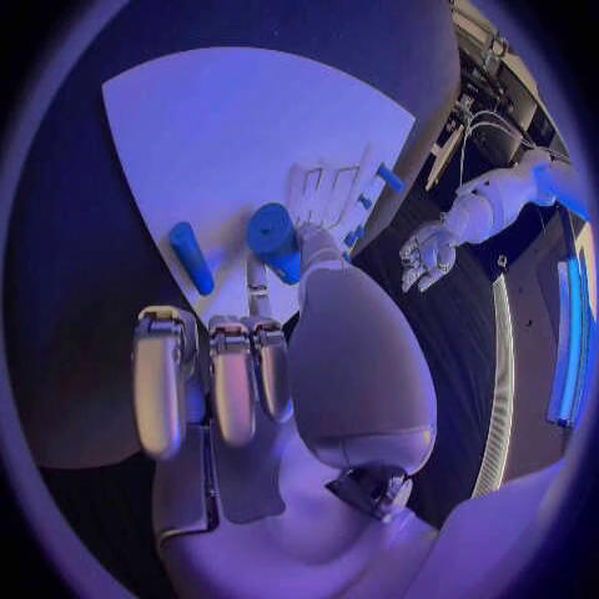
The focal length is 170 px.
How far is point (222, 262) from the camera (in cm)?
13.4
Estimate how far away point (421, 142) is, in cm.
29.2
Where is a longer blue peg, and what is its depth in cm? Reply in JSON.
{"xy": [189, 256], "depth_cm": 8.4}
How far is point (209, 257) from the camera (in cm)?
11.9
